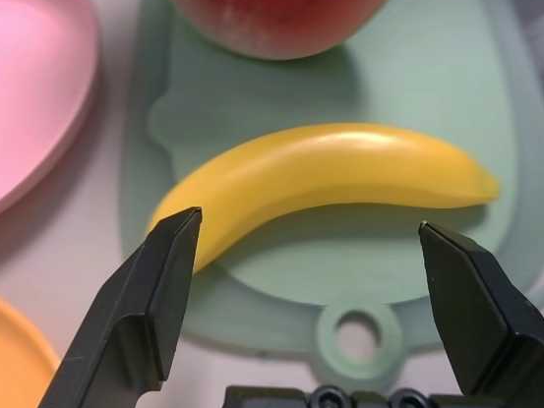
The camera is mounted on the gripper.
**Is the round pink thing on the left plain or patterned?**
Plain, with no visible pattern

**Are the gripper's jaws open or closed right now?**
Open

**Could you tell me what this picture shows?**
A yellow banana, probably a toy, lies on a pale green board in front of two black gripper fingers, with part of a red rounded object behind it.

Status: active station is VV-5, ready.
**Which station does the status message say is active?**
VV-5

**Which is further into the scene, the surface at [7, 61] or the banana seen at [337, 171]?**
The surface at [7, 61].

